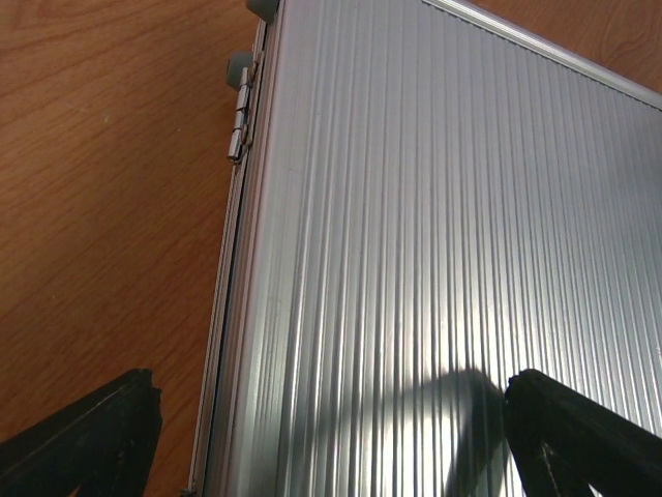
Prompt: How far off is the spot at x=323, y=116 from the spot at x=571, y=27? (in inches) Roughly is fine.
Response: Close to 10 in.

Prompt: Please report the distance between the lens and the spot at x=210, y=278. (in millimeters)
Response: Close to 138 mm.

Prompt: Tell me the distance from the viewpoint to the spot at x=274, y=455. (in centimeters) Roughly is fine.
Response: Maybe 7 cm.

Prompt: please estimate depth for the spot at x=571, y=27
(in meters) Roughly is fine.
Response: Depth: 0.27 m.

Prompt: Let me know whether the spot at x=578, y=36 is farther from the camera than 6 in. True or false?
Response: true

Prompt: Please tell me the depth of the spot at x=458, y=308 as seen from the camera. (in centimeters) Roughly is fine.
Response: About 10 cm.

